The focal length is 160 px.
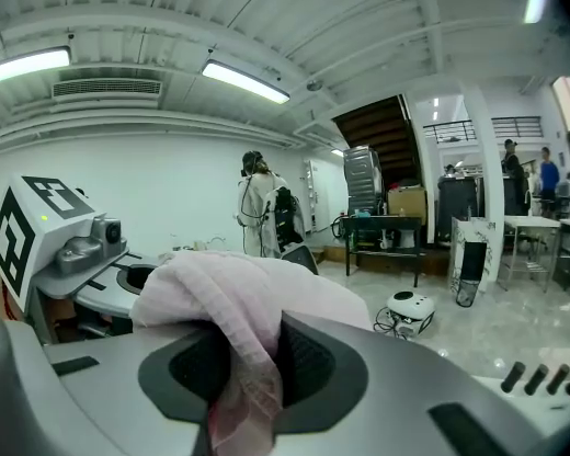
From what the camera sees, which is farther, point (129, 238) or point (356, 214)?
point (356, 214)

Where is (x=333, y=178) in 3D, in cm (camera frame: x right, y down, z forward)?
(173.2, -173.0, 568.0)

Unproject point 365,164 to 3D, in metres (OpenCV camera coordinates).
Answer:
(1.416, -1.076, 2.705)

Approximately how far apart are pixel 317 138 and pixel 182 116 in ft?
9.871

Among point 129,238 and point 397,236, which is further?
point 397,236

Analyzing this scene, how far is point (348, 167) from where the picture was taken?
2.912m

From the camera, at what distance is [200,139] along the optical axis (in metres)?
2.363

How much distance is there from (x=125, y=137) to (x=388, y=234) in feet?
13.766

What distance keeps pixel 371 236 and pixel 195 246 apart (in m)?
2.812

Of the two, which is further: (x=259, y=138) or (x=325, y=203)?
(x=325, y=203)

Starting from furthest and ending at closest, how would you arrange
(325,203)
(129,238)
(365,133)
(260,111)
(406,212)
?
(325,203) → (365,133) → (260,111) → (406,212) → (129,238)

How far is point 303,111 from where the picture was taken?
284.8cm

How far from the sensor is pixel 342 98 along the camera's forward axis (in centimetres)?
249.1

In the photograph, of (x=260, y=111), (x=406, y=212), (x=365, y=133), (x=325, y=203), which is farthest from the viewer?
(x=325, y=203)

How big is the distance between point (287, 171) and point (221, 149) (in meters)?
1.802

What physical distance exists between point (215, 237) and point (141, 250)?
3.829 ft

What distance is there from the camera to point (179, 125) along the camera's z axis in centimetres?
201.9

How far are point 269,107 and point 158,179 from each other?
87.42 inches

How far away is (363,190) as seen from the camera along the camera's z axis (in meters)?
2.817

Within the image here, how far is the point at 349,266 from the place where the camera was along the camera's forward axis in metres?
2.455

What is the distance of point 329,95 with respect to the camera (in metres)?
2.248

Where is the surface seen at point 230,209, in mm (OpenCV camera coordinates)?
(-966, -328, 2838)

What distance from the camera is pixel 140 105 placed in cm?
128.2
